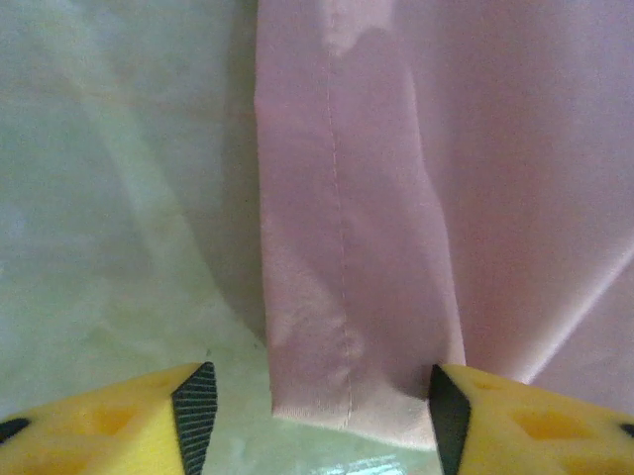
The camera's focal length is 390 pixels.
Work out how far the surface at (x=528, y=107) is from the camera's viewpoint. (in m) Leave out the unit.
0.122
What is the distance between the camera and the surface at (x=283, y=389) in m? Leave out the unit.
0.091
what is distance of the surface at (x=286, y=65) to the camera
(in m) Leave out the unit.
0.103
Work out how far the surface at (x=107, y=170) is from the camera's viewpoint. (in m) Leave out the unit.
0.097
